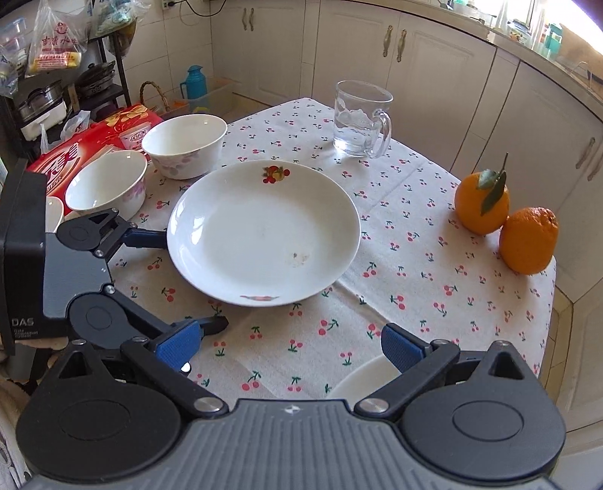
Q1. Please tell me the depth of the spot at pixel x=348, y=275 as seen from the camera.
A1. The camera sees the spot at pixel x=348, y=275 at a depth of 27.0 centimeters.

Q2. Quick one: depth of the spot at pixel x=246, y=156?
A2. In this image, the depth of the spot at pixel x=246, y=156 is roughly 37.2 centimeters.

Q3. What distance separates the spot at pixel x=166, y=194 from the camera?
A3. The camera sees the spot at pixel x=166, y=194 at a depth of 32.2 centimeters.

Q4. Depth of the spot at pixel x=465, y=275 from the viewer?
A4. Along the camera's viewing axis, the spot at pixel x=465, y=275 is 27.9 centimeters out.

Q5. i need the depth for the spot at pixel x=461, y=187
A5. The spot at pixel x=461, y=187 lies at roughly 30.7 centimeters from the camera.

